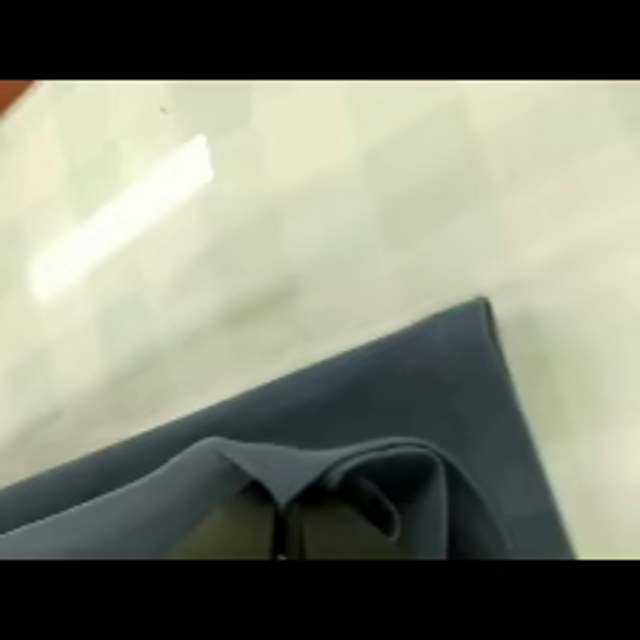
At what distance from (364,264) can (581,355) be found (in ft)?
0.263

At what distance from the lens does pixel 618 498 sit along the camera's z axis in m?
0.183

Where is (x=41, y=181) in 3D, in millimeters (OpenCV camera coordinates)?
(-130, -96, 361)

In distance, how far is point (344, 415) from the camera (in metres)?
0.233

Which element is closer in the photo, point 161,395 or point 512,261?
point 512,261

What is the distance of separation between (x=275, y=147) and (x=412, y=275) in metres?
0.084

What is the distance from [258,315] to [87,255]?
0.118 metres

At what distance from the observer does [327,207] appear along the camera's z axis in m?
0.248

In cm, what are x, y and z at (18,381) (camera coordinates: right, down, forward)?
(-14.4, 1.4, 36.3)

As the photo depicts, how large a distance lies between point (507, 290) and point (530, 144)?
4.6cm

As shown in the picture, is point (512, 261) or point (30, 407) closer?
point (512, 261)

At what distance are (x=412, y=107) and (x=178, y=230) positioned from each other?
0.385 ft

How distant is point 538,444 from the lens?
7.81 inches

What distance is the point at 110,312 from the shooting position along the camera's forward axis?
319 millimetres

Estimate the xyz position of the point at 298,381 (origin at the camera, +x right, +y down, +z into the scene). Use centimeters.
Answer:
(0.8, 0.9, 24.6)

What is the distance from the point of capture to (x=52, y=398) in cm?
34.4

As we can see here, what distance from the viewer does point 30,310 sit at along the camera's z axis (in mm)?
360

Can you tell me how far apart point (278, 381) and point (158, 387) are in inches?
2.76

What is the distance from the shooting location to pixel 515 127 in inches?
8.17

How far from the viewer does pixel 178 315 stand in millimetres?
291

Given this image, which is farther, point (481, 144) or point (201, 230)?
point (201, 230)
